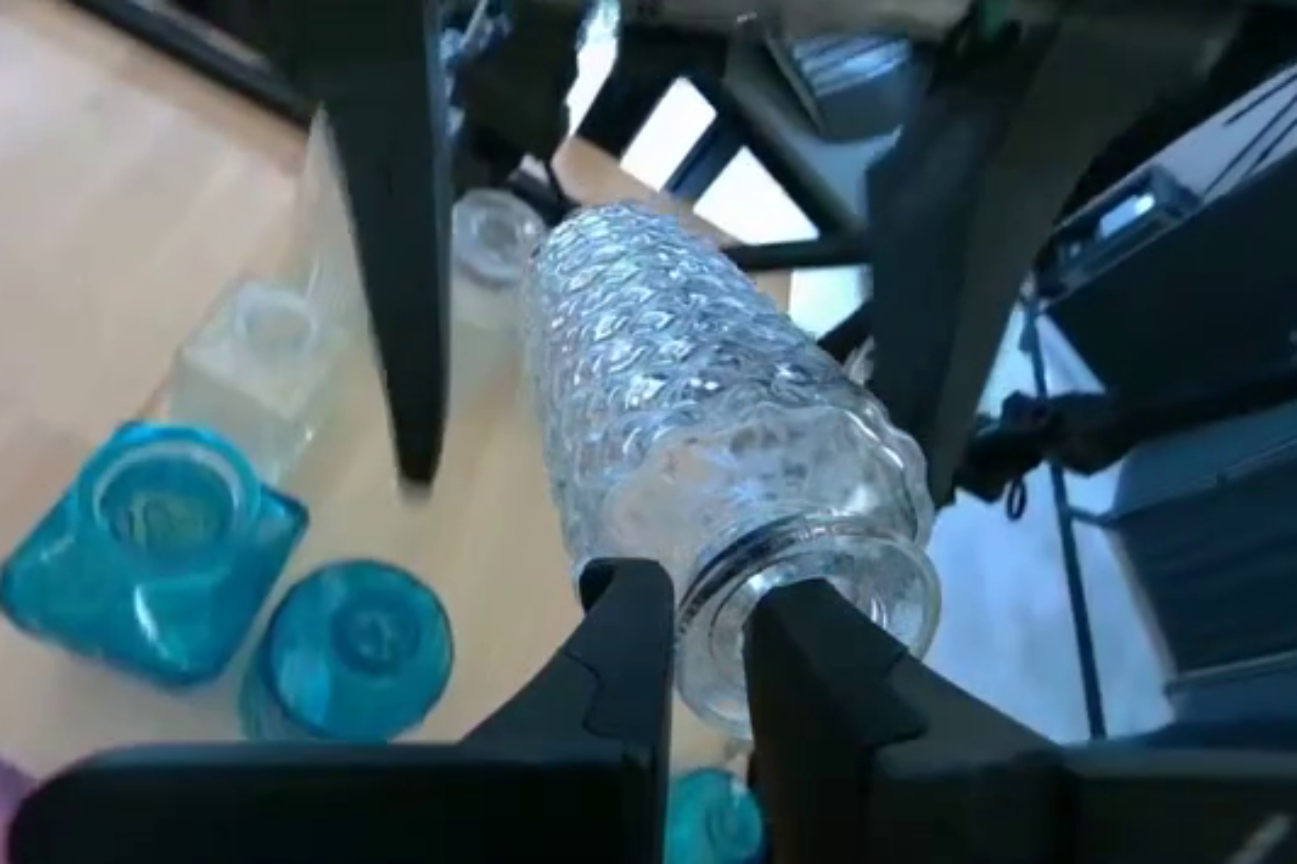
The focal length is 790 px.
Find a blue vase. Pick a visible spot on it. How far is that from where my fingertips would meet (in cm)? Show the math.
Where the fingertips would meet: pixel (700, 584), depth ≈ 11.0 cm
Blue vase: pixel (137, 580), depth ≈ 22.0 cm
Ahead = object depth − fingertip depth = 22.0 − 11.0 = 11.0 cm
Right of the fingertips ≈ -14.8 cm
Down from the fingertips ≈ 1.9 cm
Straight-line distance = √(ahead² + right² + down²) = √(11.0² + (-14.8)² + 1.9²) = 18.5 cm
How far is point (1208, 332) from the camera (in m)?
2.672
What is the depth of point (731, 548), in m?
0.094
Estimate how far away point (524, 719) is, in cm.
6.1
